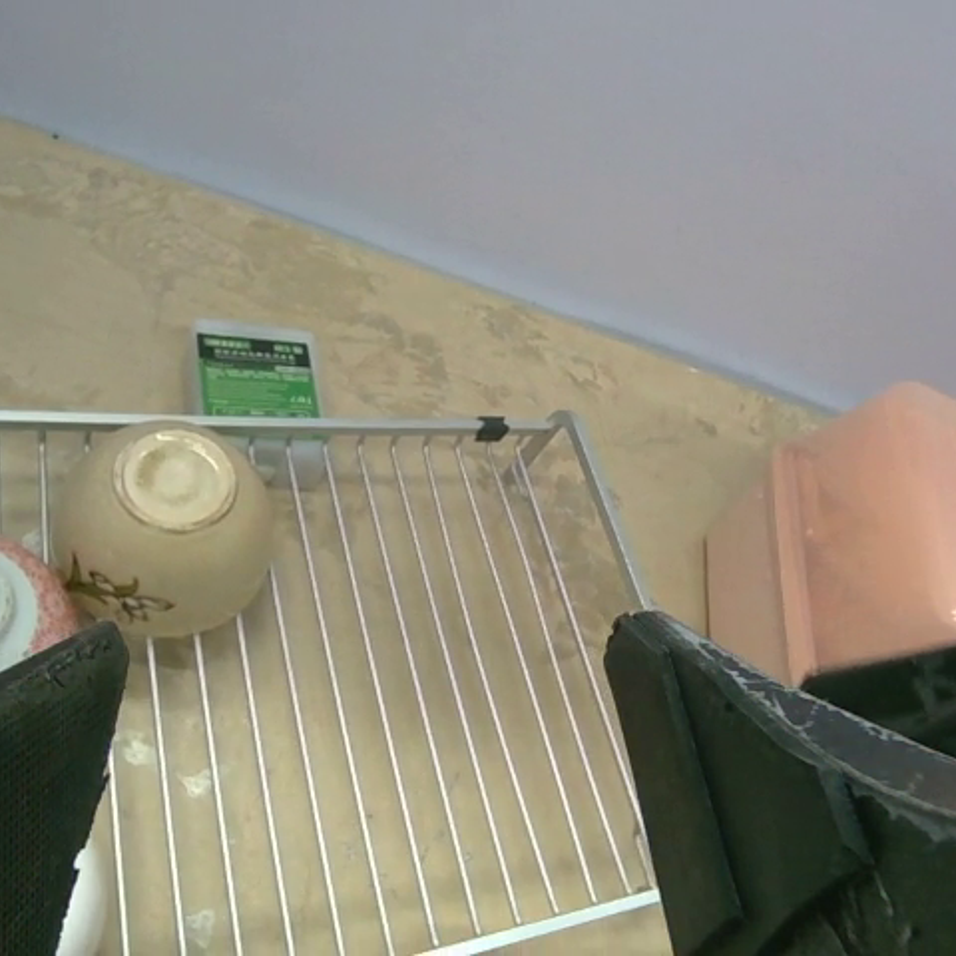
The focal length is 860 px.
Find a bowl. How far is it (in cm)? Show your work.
Position in the image: (164, 508)
Edge pixels: (54, 528), (271, 528)
Size in pixels = 271 − 54 = 217 px
Real size ≈ 10.4 cm
Depth = focal length × real size ÷ size in pixels = 860 × 10.4 ÷ 217 = 41.2 cm
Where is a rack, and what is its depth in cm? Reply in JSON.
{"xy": [369, 801], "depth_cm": 47.8}
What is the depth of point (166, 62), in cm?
63.1
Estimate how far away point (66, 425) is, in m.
0.459
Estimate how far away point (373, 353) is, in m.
0.664
